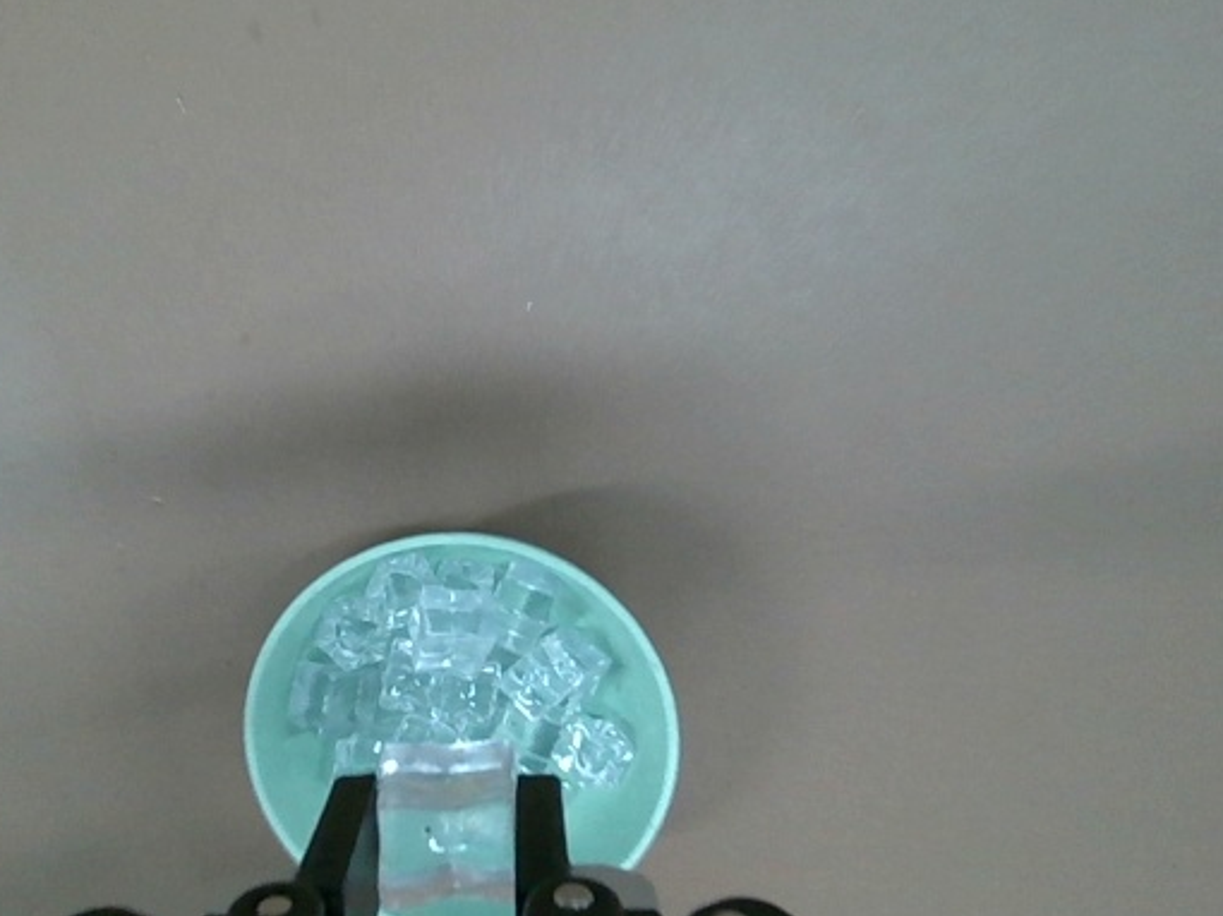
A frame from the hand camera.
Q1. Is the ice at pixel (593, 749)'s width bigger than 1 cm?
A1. yep

